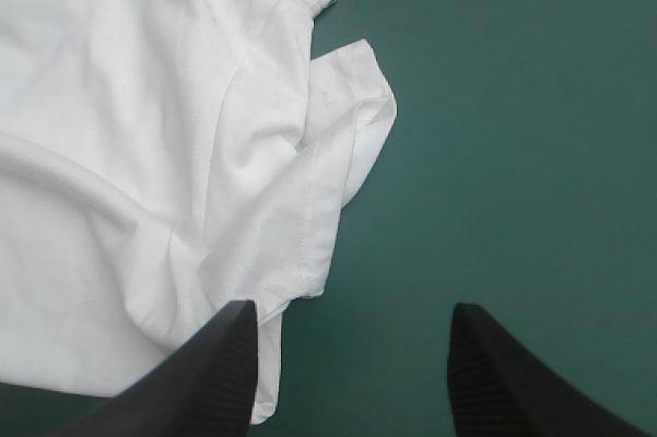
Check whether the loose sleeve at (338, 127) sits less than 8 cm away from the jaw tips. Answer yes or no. no
